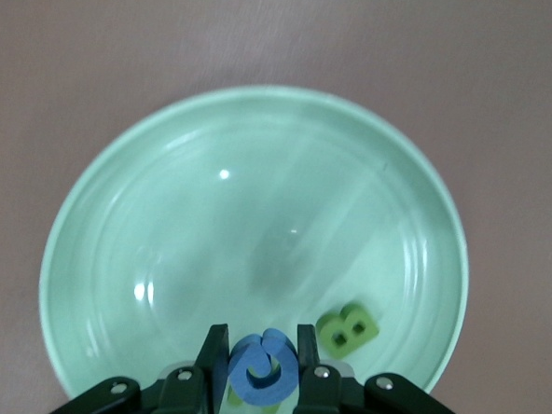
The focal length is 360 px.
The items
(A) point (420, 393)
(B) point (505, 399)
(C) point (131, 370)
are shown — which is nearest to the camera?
(A) point (420, 393)

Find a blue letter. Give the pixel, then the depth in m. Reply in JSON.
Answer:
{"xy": [262, 367], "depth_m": 0.142}

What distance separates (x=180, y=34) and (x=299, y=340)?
0.468 feet

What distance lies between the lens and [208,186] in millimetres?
176

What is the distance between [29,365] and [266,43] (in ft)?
0.664

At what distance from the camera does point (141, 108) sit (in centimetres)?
16.9

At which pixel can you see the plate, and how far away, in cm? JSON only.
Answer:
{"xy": [219, 229], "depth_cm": 18.2}

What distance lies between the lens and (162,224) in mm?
178

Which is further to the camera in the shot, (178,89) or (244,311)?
(244,311)

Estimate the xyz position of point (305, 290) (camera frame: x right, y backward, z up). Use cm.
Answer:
(1.6, -19.3, -4.5)

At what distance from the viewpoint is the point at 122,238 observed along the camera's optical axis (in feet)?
0.571

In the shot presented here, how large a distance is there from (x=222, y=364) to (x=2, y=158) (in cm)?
13.7

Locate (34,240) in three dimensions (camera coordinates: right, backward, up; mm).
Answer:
(-117, -176, -16)

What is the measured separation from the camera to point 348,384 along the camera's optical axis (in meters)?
0.115

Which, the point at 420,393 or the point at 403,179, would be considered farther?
the point at 403,179

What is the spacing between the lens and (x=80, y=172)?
172 millimetres

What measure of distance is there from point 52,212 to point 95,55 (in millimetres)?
76

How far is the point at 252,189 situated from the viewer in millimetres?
179

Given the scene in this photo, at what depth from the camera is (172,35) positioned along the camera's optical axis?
0.164 m
